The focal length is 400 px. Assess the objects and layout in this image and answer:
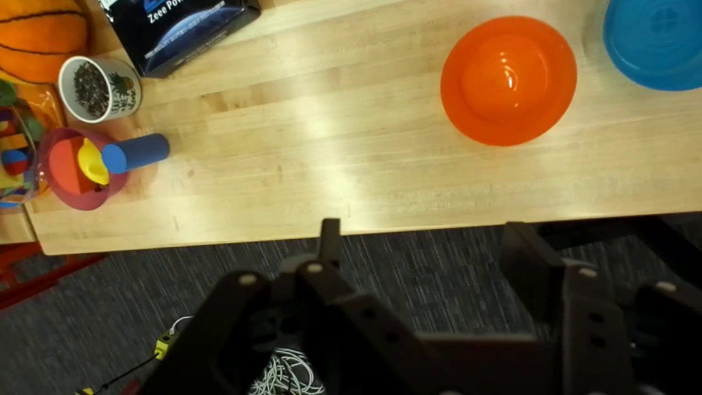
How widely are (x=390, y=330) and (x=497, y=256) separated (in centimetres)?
158.0

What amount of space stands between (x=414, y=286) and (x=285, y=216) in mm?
1253

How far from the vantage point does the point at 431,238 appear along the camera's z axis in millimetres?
1606

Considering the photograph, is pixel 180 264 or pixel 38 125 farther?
pixel 180 264

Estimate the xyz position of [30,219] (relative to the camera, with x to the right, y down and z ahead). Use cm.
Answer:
(-54.5, 3.7, 68.5)

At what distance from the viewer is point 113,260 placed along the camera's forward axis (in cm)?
212.1

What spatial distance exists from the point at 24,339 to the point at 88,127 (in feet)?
9.119

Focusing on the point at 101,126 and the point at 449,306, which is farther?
the point at 449,306

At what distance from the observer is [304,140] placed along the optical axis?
1.668ft

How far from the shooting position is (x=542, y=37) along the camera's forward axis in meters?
0.389

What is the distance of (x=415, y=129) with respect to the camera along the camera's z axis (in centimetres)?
46.7

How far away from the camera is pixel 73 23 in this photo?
0.501m

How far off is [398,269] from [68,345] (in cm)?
214.8

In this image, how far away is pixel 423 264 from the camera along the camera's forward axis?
5.428 feet

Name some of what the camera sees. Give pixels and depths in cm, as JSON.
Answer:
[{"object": "blue cylinder", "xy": [137, 153], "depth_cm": 51.0}, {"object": "pink bowl", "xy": [88, 201], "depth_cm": 58.0}, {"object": "white mug", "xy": [123, 91], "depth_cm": 51.7}, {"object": "orange bowl", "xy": [508, 82], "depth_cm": 42.2}]

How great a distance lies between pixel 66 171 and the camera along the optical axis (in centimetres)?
56.1

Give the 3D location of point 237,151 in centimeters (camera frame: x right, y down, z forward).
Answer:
(-15.3, -6.2, 53.9)

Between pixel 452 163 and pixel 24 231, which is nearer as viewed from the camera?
pixel 452 163
